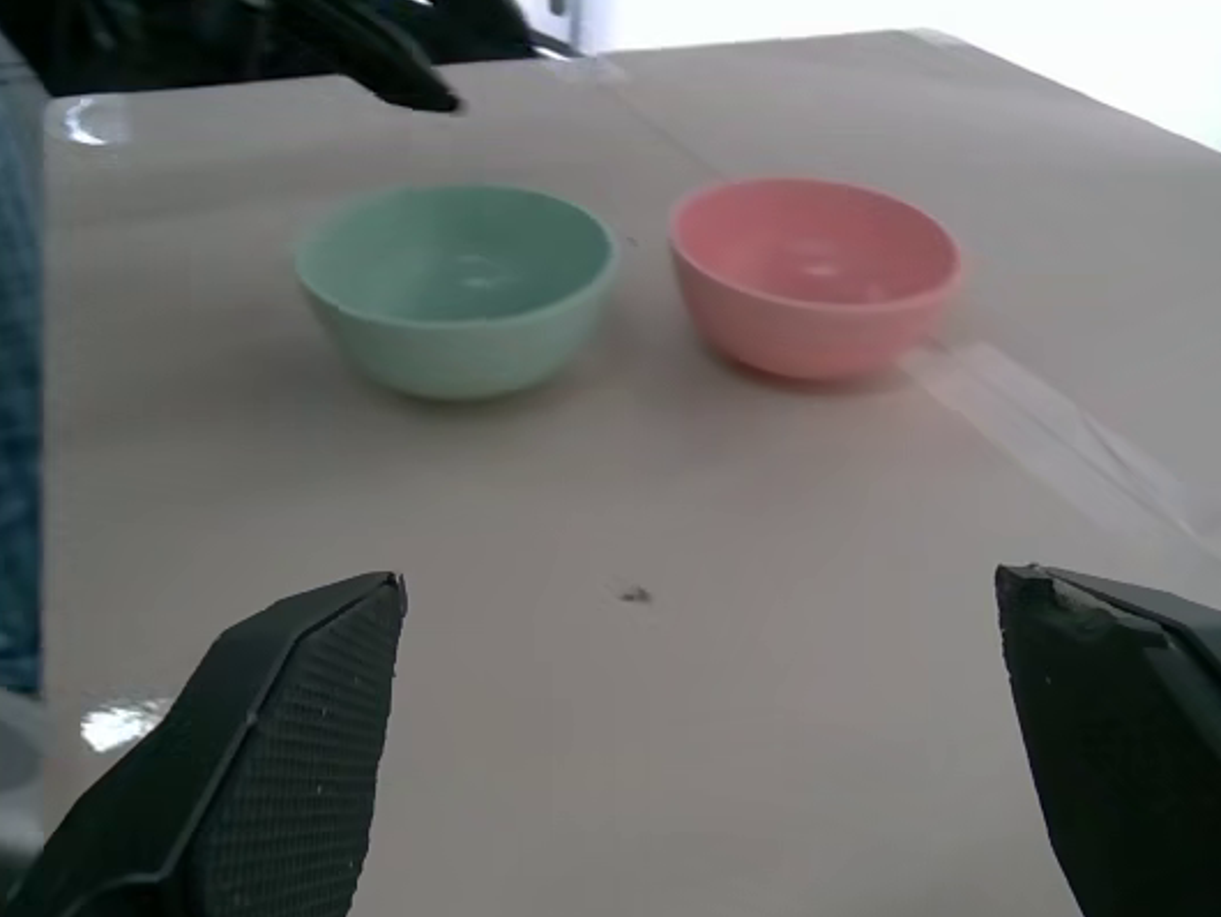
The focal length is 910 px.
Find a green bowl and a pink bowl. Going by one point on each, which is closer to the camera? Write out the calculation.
Green bowl: at (457, 291), depth ≈ 41.5 cm
Pink bowl: at (809, 279), depth ≈ 45.7 cm
Compare the depths: 41.5 < 45.7
Closer: green bowl
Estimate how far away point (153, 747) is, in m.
0.065
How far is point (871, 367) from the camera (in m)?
0.394
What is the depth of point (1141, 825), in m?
0.072
